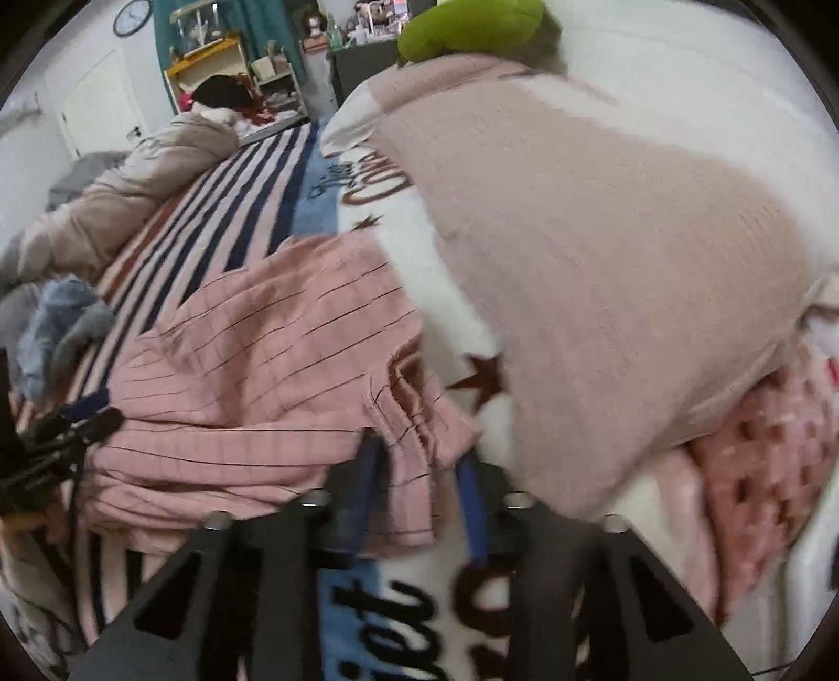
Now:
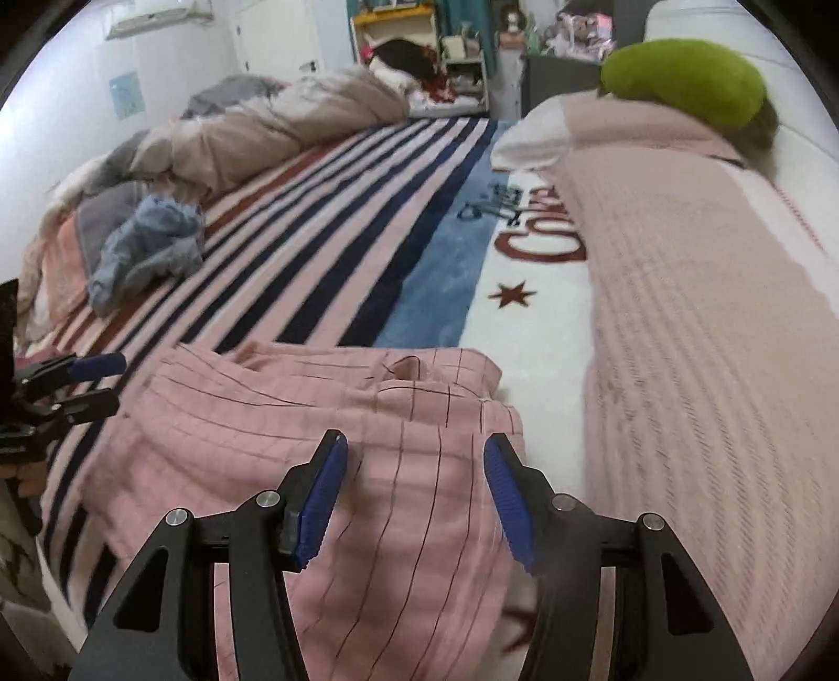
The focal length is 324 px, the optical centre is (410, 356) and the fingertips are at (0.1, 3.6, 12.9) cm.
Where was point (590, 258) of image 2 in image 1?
[415, 180]
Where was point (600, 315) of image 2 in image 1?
[431, 205]
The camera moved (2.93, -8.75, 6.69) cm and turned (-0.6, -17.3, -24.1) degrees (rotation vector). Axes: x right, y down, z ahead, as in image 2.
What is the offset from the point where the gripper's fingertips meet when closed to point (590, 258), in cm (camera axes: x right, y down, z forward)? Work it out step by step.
Same point in image 1: (415, 180)
Lens distortion: too large to triangulate
Depth: about 25.9 cm
Right of the camera: about 16.8 cm
Down from the camera: about -9.2 cm
From the fingertips = (right, down, depth) - fingertips = (16.8, -9.2, 25.9) - (0.1, 3.6, 12.9) = (16.7, -12.8, 13.0) cm
Is that point where the fingertips would close? no
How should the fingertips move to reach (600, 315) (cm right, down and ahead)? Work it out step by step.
Same point in image 1: (431, 205)
Lens distortion: too large to triangulate
Depth: about 21.3 cm
Right of the camera: about 14.4 cm
Down from the camera: about -3.1 cm
From the fingertips = (right, down, depth) - fingertips = (14.4, -3.1, 21.3) - (0.1, 3.6, 12.9) = (14.3, -6.7, 8.4) cm
Is that point where the fingertips would close? no
